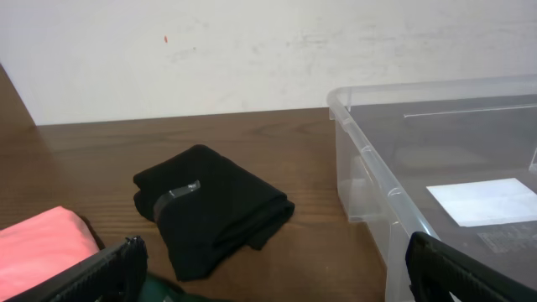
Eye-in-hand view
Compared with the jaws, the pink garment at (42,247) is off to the left.
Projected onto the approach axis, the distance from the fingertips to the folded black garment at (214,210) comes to 15 cm.
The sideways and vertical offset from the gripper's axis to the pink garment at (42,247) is 23 cm left and 14 cm down.
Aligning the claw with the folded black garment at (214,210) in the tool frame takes 6 cm left and 11 cm down.
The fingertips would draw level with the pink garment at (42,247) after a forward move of 13 cm.
